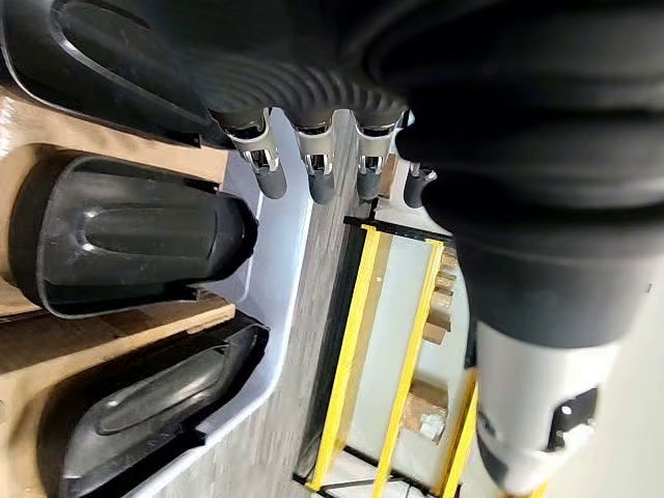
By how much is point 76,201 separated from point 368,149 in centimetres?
24.9

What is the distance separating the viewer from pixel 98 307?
282mm

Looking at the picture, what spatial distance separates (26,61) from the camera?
0.212 meters

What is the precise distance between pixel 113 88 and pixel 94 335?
0.684ft

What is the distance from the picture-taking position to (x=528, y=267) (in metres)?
0.053

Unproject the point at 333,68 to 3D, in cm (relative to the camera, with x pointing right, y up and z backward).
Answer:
(-0.1, 4.3, -7.1)

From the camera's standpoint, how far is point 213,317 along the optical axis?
39.1cm

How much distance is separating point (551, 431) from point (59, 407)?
0.330 m

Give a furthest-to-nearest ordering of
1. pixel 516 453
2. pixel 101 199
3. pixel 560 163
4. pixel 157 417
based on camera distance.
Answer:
pixel 157 417, pixel 101 199, pixel 516 453, pixel 560 163

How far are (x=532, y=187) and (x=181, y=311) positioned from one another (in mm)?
375

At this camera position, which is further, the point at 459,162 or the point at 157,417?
the point at 157,417

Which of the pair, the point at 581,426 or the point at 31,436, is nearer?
the point at 581,426

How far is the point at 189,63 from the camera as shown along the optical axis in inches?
3.08

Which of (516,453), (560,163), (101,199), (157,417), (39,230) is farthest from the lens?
(157,417)

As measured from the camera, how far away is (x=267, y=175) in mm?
163

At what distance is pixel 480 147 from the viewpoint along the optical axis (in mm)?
52

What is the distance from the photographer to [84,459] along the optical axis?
258 millimetres

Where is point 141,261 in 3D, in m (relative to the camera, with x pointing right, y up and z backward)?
(-0.197, 0.006, -0.325)

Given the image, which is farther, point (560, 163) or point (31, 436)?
point (31, 436)

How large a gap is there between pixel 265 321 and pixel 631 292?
1.543 ft

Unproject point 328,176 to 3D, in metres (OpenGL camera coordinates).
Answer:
(-0.006, 0.050, -0.178)

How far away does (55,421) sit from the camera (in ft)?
0.814

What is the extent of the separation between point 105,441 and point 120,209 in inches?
7.93
